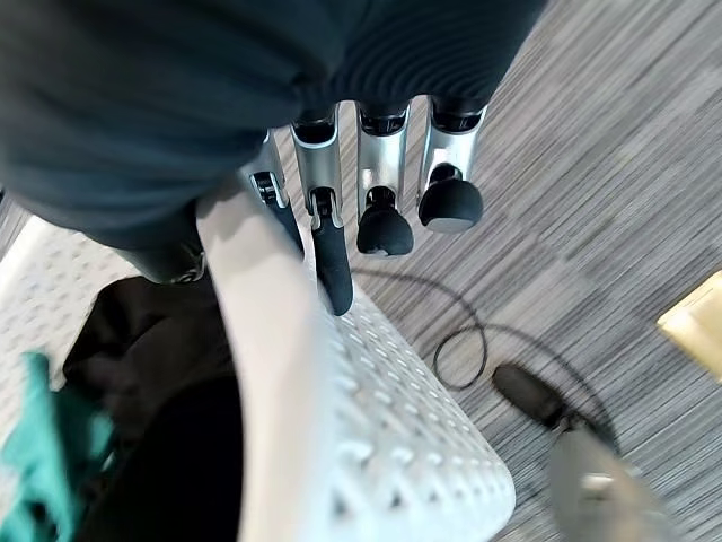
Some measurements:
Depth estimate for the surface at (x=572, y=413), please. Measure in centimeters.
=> 61.9
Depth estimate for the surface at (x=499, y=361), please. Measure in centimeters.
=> 67.6
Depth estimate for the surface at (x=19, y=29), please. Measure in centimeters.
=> 3.6
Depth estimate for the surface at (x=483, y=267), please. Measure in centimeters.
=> 69.9
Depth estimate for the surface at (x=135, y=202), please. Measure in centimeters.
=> 6.6
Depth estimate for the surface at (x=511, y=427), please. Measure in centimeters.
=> 65.8
